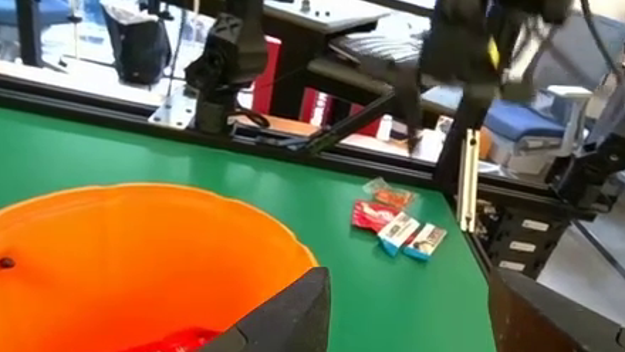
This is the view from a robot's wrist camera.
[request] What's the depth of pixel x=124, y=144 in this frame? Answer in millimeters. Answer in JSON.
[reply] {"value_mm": 625}
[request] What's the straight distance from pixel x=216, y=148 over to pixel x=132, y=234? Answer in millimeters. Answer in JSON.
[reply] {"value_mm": 381}
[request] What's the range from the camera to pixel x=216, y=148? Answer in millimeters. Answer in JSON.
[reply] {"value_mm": 669}
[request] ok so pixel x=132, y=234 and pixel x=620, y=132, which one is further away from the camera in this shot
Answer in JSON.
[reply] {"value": "pixel x=620, y=132"}
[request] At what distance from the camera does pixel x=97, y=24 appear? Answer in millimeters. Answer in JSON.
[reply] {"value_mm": 3295}
